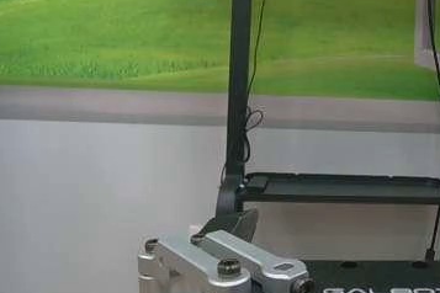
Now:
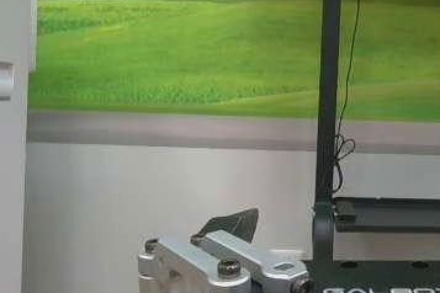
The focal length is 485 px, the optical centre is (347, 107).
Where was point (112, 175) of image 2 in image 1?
[27, 151]
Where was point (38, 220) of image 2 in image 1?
out of view
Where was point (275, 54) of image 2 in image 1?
[194, 29]
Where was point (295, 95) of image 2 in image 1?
[214, 70]
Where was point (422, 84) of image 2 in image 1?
[343, 59]
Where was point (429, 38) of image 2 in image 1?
[350, 14]
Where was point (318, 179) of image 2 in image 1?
[229, 152]
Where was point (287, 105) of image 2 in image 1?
[206, 80]
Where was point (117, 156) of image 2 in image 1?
[33, 132]
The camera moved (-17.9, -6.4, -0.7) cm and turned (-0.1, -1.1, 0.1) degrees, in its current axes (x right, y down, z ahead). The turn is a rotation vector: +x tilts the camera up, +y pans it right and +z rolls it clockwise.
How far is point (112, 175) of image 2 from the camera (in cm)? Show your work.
Same point in image 1: (27, 151)
Lens distortion: small
Corrected for the turn = (27, 151) rotated by (0.1, 1.1, -0.1) degrees = (40, 150)
Parallax in x = 40 − 112 = -72 px
Pixels from centre = 40 − 347 = -307 px
Depth = (focal length × move right − pixels from centre × move ahead) / parallax = (485 × (-17.9) − (-307) × (-0.7)) / (-72) = (-8681.5 − 214.9) / (-72) = -8896.4 / (-72) = 123.6 cm
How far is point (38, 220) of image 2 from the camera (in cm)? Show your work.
Same point in image 1: out of view, so can't triangulate
Estimated depth ≈ 121.4 cm
